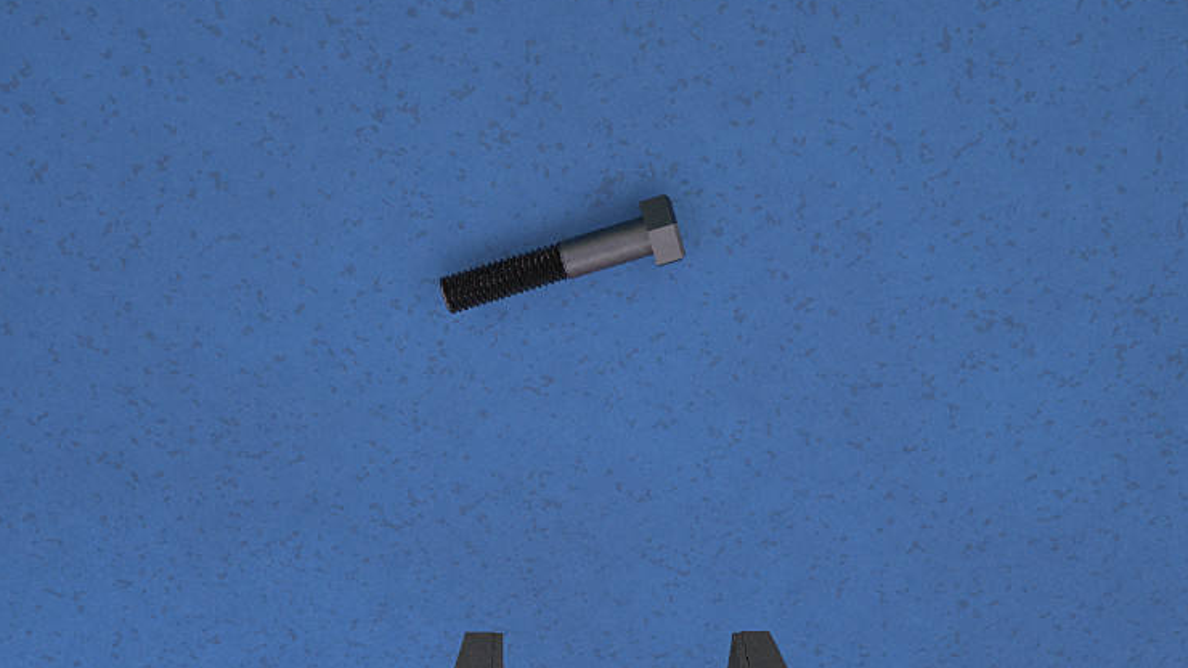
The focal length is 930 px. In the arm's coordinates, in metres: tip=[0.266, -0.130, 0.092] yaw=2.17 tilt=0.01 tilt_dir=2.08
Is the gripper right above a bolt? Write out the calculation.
Bolt: pixel (570, 257)
Where the gripper would land: (578, 272)
Gap right in the picture ≈ -0.002 m
Gap up in the picture ≈ 0.004 m
Picture right, in the arm's axes = (cos(yaw), sin(yaw)) = (cos(2.17), sin(2.17)) = (-0.564, 0.826)
Picture up, in the arm's axes = (-sin(yaw), cos(yaw)) = (-0.826, -0.564)
Move = gap right · picture right + gap up · picture up = -0.002 · (-0.564, 0.826) + 0.004 · (-0.826, -0.564) = (-0.002, -0.004) m
Target = tip + move = (0.266, -0.130) + (-0.002, -0.004) = (0.264, -0.134) m
Length of the move = √((-0.002)² + (-0.004)²) = 0.004 m
Lined up (within 0.02 m)? 0.004 < 0.02, so yes
